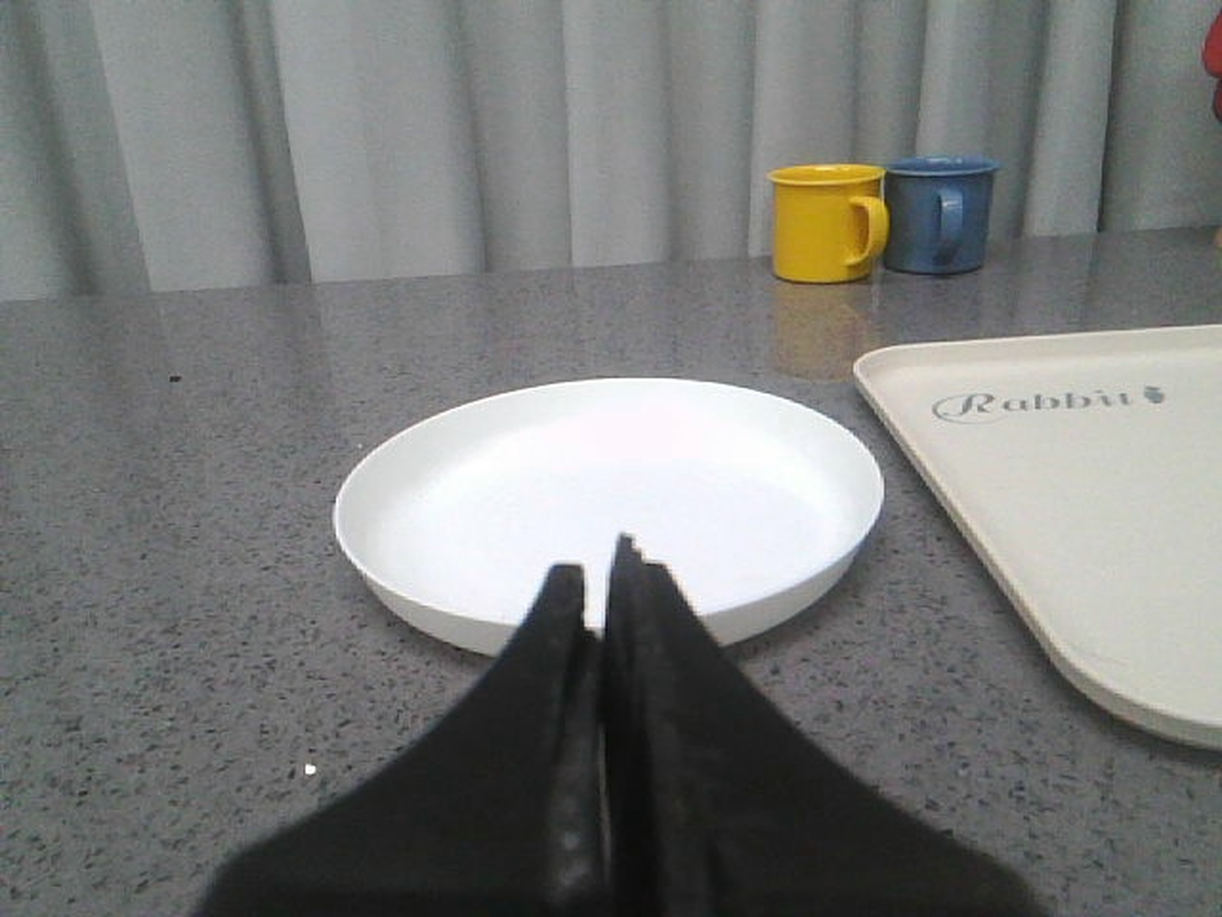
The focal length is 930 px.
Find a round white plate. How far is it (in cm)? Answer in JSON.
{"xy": [611, 501], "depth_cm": 35.0}
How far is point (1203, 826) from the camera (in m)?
0.20
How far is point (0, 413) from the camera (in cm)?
48.6
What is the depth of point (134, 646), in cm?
28.1
